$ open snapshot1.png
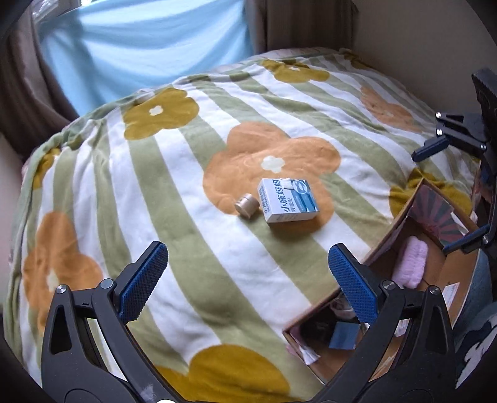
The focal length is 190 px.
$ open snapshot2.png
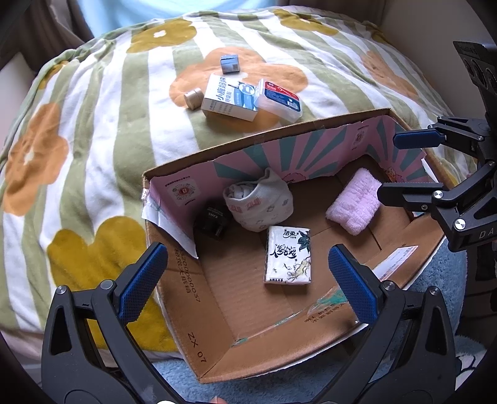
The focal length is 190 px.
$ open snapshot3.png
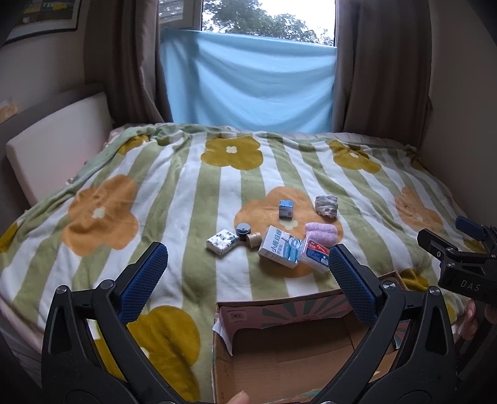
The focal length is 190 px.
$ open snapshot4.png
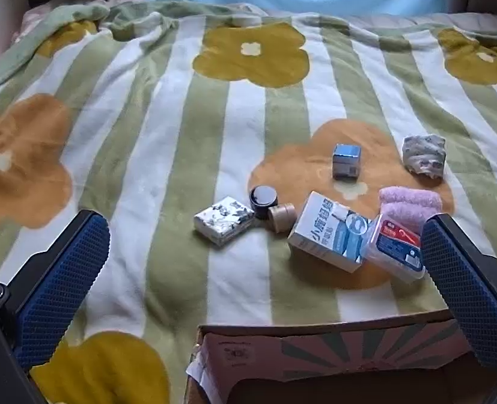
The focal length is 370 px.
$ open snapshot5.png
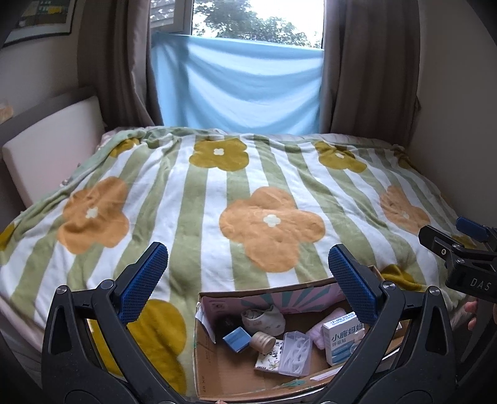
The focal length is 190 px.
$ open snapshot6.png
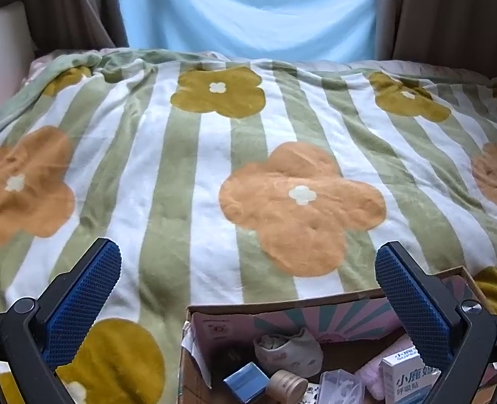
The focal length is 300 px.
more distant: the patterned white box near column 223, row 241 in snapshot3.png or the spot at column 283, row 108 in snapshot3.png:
spot at column 283, row 108 in snapshot3.png
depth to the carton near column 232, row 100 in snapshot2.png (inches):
10.4
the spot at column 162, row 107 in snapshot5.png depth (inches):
42.8
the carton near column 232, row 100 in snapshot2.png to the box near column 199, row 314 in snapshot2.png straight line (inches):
10.7
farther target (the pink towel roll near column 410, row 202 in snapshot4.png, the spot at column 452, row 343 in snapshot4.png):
pink towel roll near column 410, row 202 in snapshot4.png
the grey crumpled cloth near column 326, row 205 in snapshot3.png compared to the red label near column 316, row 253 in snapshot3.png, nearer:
red label
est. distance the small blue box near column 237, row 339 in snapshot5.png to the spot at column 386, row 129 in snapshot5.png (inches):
56.5
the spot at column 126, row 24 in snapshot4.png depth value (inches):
30.3
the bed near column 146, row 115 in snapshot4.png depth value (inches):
23.4
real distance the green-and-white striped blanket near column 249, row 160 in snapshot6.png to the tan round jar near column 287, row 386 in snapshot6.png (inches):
16.4
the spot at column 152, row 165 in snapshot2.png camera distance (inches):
9.8
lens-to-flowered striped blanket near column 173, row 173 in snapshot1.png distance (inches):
15.0
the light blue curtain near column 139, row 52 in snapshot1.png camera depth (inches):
25.8
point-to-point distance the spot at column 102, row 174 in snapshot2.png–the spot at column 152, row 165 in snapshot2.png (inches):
3.7
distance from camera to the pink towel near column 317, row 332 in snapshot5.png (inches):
9.6
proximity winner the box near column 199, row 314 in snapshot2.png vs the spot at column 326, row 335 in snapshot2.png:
spot at column 326, row 335 in snapshot2.png
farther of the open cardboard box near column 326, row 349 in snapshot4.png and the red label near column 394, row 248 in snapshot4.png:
red label
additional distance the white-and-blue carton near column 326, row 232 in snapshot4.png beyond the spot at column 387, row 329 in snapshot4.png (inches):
5.0
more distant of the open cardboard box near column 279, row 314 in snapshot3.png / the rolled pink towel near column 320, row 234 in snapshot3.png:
rolled pink towel
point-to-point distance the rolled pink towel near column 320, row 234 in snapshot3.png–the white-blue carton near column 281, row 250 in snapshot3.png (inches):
4.1
